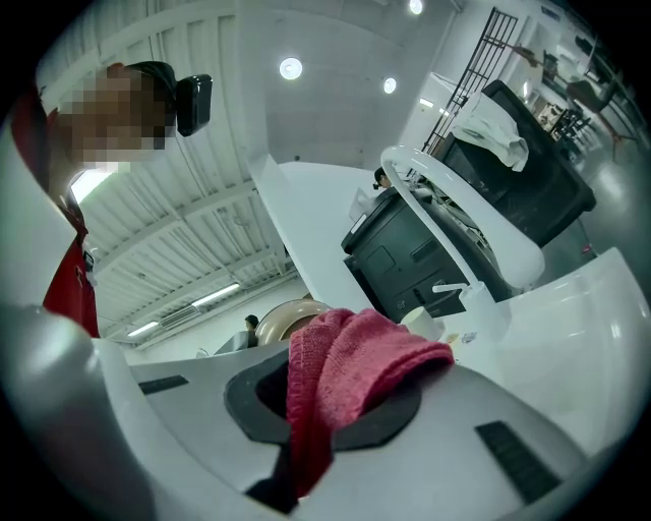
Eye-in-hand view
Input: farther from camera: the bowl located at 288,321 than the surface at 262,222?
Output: No
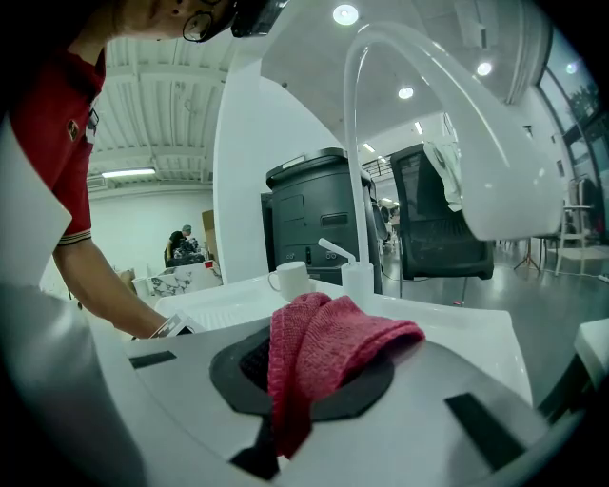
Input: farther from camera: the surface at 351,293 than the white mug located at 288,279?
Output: No
